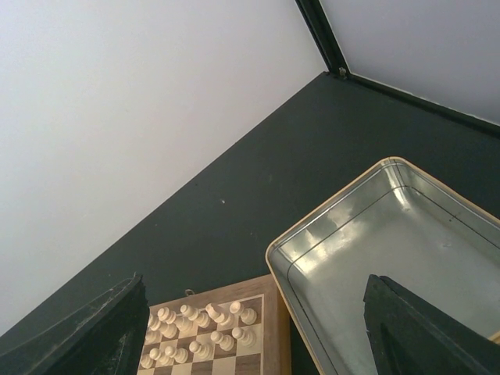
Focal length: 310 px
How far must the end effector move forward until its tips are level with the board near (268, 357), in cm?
12.5 centimetres

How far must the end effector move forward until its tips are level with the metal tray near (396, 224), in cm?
21.8 centimetres

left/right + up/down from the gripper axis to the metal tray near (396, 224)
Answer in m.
right 0.159 metres, then down 0.112 metres

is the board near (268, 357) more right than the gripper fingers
yes

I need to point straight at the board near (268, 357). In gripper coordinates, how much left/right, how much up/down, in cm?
right 1.6 centimetres, then down 20.8 centimetres

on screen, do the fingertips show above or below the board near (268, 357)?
above

